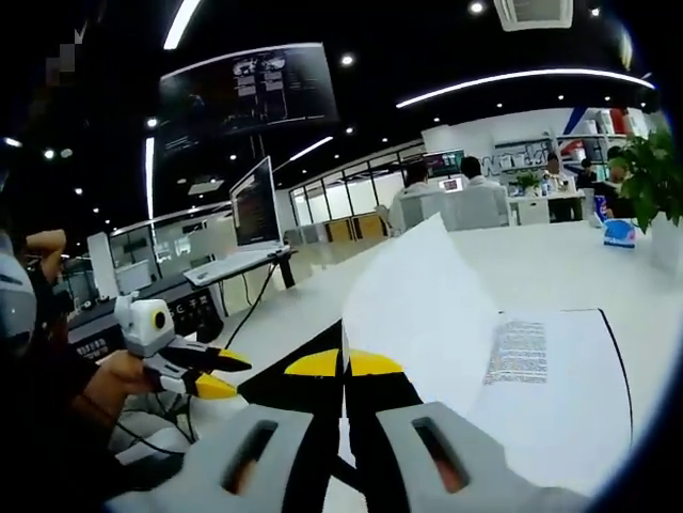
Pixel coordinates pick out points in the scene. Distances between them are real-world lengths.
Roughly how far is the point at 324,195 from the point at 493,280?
5150 millimetres

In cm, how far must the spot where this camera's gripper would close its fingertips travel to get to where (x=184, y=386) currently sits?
21.9

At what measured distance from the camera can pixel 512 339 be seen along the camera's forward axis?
8.25 inches

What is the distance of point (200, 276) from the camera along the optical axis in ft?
1.511

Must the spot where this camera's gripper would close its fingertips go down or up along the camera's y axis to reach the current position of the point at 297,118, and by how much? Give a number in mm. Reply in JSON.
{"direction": "up", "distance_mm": 480}

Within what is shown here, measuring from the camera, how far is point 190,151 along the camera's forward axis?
1.692 feet

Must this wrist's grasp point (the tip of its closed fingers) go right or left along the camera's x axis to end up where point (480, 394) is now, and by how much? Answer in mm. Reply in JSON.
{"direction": "right", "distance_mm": 127}

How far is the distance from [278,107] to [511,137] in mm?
5012

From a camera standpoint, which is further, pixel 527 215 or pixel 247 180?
pixel 527 215

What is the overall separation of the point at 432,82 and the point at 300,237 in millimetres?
4542

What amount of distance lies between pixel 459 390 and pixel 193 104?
2.991ft

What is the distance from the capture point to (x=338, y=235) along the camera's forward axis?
17.827 ft

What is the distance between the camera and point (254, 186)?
59.9 centimetres

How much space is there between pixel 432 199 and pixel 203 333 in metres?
1.248

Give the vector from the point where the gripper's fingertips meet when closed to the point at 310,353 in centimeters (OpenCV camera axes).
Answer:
(-6.5, 11.0, 21.4)

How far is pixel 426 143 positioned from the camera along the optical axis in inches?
180.60

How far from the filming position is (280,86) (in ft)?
1.835

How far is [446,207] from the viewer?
1173 millimetres

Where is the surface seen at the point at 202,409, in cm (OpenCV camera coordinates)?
(-19.9, 22.2, 21.2)

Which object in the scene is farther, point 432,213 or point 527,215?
point 527,215

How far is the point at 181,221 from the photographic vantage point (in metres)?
4.616

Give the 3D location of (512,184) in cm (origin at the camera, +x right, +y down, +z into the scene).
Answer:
(350.3, -141.5, 347.8)

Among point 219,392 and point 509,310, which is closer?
point 219,392

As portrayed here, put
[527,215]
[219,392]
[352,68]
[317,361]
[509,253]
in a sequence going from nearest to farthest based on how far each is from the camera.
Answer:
[317,361] → [219,392] → [509,253] → [527,215] → [352,68]

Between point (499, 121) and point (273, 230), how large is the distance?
5.282m

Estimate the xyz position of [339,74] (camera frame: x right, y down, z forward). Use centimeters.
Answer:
(-4.0, -256.0, 246.3)

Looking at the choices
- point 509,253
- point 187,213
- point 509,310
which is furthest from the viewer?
point 187,213
